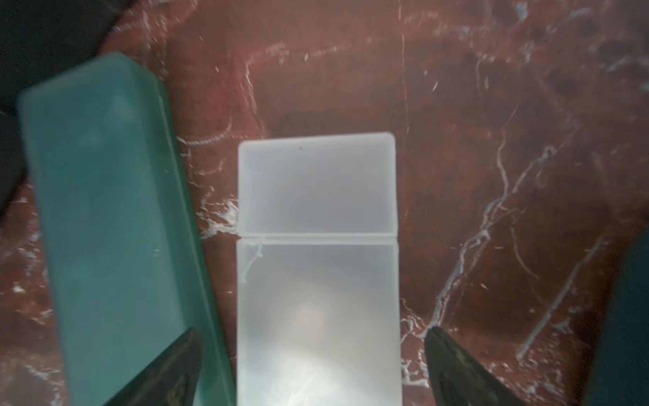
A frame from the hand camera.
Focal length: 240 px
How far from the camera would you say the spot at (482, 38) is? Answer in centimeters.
13 cm.

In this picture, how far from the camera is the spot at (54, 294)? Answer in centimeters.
11 cm.

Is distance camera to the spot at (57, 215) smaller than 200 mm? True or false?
True.

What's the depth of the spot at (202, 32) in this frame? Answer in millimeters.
141 mm.

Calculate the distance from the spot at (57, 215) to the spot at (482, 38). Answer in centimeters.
23 cm.

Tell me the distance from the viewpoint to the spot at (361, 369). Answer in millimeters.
124 mm.

